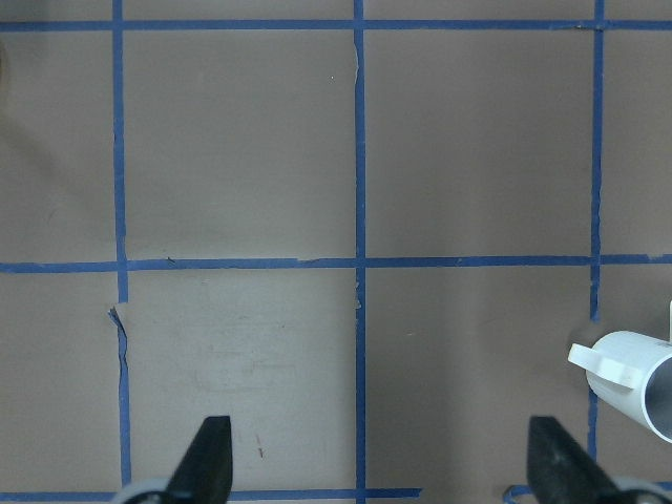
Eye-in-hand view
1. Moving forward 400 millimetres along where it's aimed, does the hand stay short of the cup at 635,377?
No
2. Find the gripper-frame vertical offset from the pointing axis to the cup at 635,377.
Down: 73 millimetres
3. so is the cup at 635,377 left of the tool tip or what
No
